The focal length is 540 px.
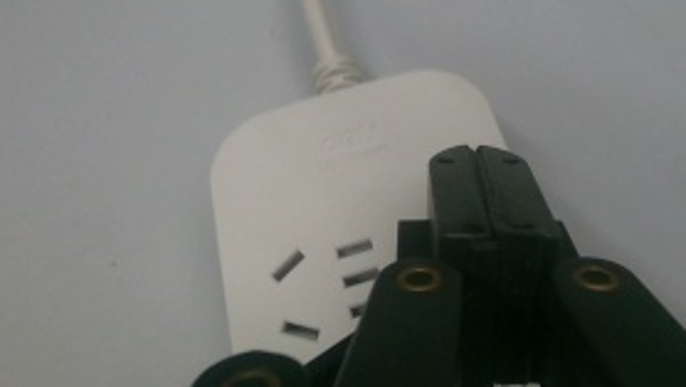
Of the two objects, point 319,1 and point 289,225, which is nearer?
point 289,225

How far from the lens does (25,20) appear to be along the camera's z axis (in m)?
0.198

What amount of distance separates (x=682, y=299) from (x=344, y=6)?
134 mm

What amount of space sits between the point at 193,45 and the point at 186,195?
0.176ft

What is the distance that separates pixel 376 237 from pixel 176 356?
0.066m

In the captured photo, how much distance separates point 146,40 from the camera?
0.186 metres

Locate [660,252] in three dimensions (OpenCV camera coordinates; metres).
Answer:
(0.083, 0.016, 0.132)

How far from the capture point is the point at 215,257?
6.04 inches

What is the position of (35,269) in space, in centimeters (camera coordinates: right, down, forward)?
(-8.4, 2.1, 16.1)

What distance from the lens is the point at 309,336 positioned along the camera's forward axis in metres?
0.109

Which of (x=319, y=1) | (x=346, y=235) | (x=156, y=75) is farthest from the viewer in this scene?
(x=156, y=75)

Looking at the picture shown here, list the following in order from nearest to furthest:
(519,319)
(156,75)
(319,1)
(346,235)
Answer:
(519,319), (346,235), (319,1), (156,75)

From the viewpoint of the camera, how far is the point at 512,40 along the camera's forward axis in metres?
0.162

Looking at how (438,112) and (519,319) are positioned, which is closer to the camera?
(519,319)

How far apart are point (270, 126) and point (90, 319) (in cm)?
7.3

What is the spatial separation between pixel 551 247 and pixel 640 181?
90 mm

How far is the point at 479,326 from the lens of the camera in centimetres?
7.3

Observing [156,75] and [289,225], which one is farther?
[156,75]

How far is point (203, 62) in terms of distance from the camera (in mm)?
179

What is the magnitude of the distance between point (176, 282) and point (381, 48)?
0.091 m

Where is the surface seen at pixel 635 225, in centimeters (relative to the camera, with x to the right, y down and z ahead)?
(7.8, 0.9, 13.5)

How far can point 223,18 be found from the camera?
0.184m

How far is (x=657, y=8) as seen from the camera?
0.516ft
